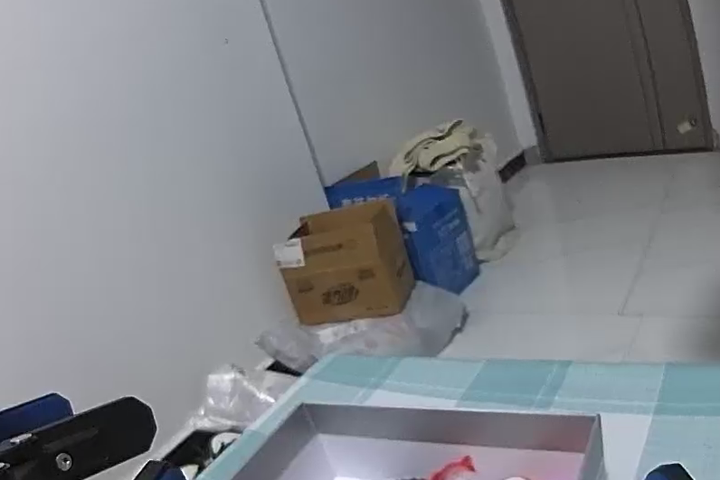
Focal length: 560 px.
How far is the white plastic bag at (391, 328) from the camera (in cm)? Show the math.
Real span ≈ 45.3 cm
Edge pixels: (281, 362), (465, 307)
Apparent span = √((465 - 281)² + (362 - 307)²) = 192 px
Distance = focal length · real span / apparent span = 560 · 45.3 / 192 = 132.1 cm
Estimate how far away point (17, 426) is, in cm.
18.0
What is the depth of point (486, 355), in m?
1.225
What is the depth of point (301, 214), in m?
1.393
